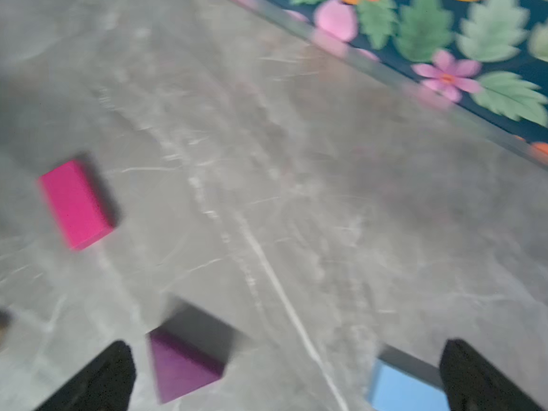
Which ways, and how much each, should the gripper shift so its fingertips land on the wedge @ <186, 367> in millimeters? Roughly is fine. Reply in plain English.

57 mm left, 108 mm down and 73 mm forward, relative to the hand.

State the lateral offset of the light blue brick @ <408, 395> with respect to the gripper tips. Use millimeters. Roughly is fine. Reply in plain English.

It's 99 mm right.

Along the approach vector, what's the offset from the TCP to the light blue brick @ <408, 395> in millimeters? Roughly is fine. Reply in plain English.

81 mm.

